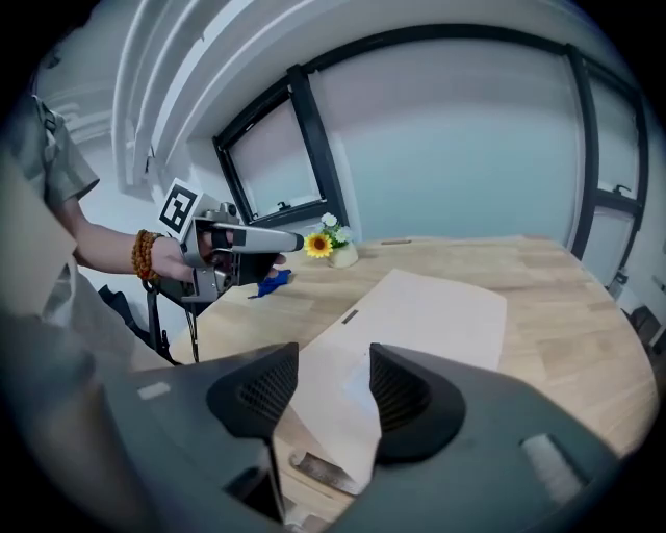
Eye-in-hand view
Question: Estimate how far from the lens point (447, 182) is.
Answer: 674 mm

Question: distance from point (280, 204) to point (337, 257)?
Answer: 861 mm

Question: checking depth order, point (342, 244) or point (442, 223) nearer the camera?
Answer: point (342, 244)

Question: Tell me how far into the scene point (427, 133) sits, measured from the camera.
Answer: 584 mm

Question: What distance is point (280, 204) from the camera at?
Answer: 1130 mm

